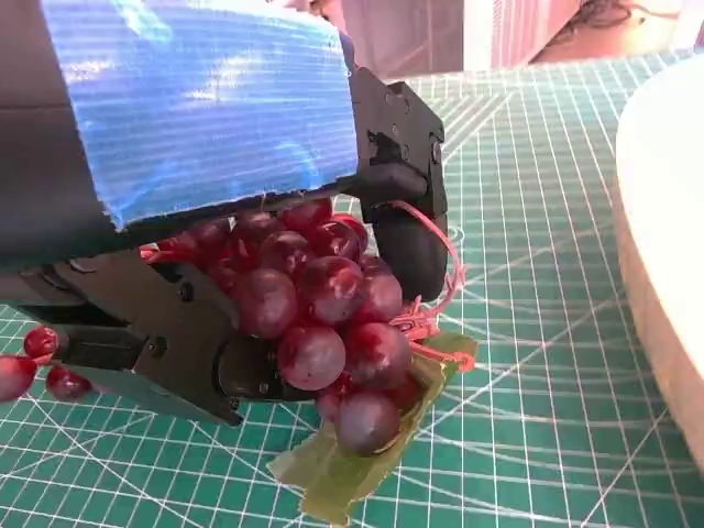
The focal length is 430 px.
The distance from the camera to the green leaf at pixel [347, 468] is thirteen centimetres.
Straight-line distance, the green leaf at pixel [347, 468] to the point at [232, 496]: four centimetres.
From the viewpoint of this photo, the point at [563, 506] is twelve centimetres away.
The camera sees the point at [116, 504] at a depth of fifteen centimetres.
